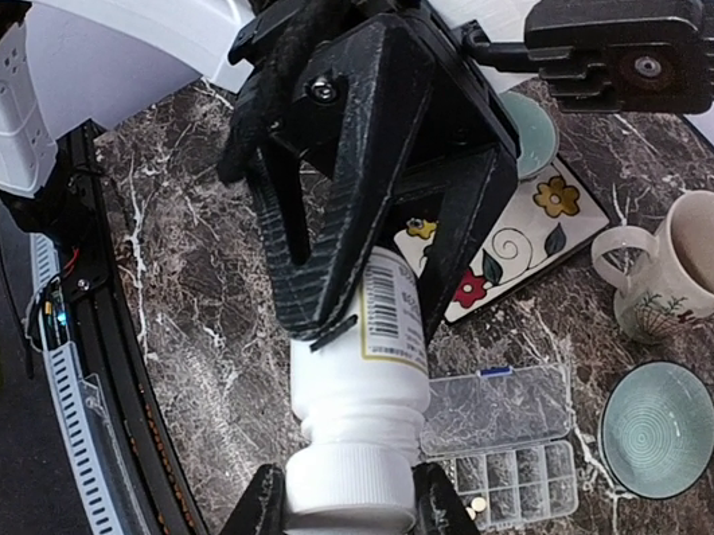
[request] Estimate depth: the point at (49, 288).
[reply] 48.6 centimetres
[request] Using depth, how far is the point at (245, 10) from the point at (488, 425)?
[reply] 35.8 centimetres
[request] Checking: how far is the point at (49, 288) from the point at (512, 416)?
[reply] 54.0 centimetres
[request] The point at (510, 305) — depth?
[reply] 41.5 centimetres
